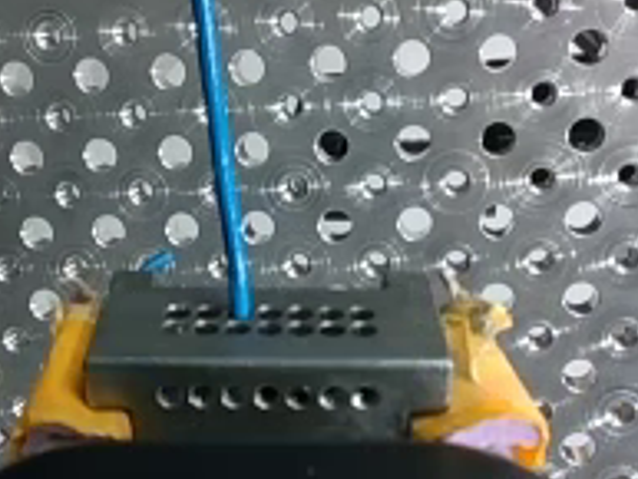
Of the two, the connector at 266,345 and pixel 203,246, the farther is pixel 203,246.
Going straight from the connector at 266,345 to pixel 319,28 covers 141 millimetres.
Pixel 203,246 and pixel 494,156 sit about 78 millimetres from each other.
